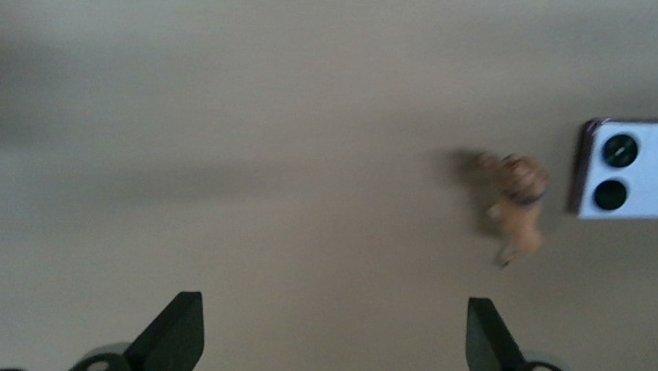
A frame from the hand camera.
Q: Would a small rightward step of the gripper, as seen by the wrist camera, shrink its side-to-side gap to the phone seen at [629, 168]?
A: yes
Q: Asked to hand over the right-hand one of the two as seen in the picture, which would you give, the lion seen at [517, 201] or the phone seen at [629, 168]?
A: the phone
